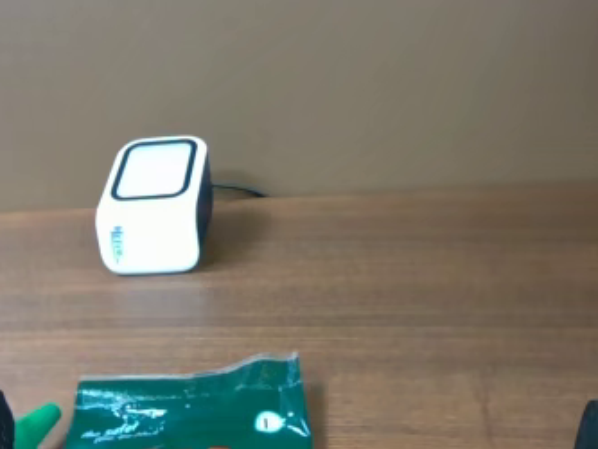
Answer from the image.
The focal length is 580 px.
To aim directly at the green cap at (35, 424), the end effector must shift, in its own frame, down.
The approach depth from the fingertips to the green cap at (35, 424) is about 17.6 centimetres.
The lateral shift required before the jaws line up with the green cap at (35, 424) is 14.8 centimetres left.
